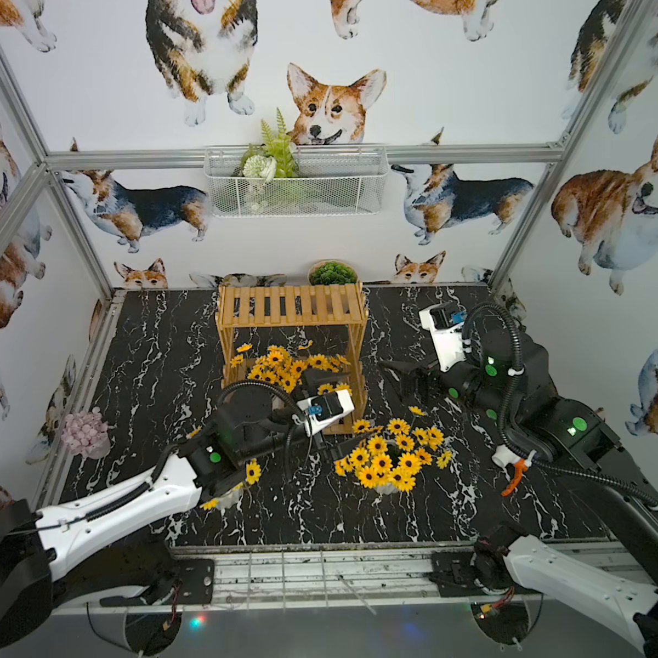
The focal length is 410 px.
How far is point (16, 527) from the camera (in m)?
0.421
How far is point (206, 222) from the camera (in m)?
1.103
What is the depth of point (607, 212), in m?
0.862
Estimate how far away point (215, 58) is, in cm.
80.8
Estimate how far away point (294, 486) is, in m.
0.871
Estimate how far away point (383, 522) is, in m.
0.822
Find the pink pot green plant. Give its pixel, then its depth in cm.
(326, 272), 111.2 cm
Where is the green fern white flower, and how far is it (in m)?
(270, 160), 0.828 m
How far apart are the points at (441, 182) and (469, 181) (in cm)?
7.0
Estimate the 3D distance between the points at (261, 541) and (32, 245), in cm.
79.1
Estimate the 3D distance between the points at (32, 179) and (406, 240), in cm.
92.8
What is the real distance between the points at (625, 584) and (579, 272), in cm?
66.7
